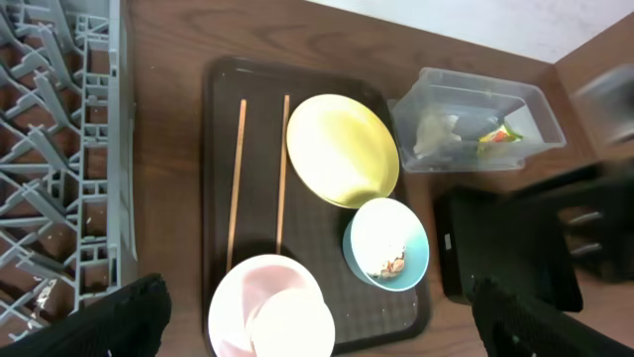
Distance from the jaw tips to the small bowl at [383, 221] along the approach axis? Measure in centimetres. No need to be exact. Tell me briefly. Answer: Approximately 32 cm.
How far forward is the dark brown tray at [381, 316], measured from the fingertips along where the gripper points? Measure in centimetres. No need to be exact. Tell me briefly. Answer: 23 cm forward.
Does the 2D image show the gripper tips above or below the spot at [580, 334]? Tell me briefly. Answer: The gripper tips appear above the spot at [580, 334] in the 2D image.
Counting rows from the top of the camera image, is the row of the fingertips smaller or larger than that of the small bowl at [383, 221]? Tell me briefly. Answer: The row number is larger for the fingertips.
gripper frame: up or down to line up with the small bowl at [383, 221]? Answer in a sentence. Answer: For pointing at the small bowl at [383, 221], the required vertical shift in the gripper's own frame is down.
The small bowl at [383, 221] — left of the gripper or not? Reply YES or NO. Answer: NO
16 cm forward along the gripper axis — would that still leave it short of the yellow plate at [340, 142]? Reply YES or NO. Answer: YES
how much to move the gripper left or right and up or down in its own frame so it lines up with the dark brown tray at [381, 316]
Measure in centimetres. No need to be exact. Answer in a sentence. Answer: It's 8 cm right and 28 cm down in the gripper's frame.
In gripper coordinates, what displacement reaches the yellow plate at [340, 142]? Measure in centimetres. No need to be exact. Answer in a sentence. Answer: The hand-frame displacement from the fingertips to the yellow plate at [340, 142] is 3 cm right, 9 cm down and 40 cm forward.
